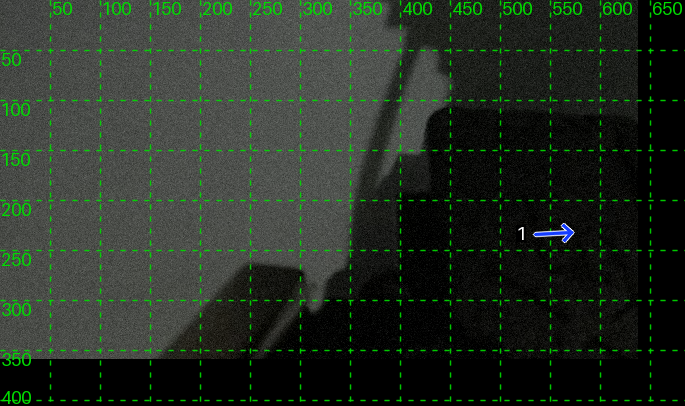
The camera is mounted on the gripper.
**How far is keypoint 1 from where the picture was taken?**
15 centimeters.

